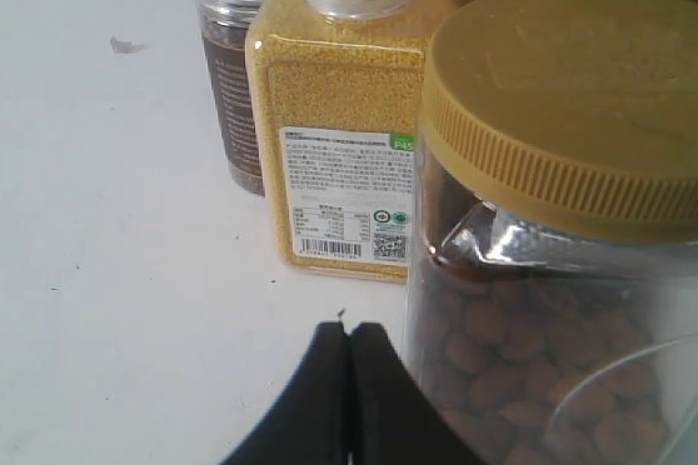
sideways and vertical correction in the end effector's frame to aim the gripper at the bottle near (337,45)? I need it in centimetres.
Left 0.3 centimetres / up 4.7 centimetres
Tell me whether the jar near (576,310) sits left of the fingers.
No
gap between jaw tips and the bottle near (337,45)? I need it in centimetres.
About 13.1 centimetres
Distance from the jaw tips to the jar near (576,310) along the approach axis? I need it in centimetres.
About 3.4 centimetres
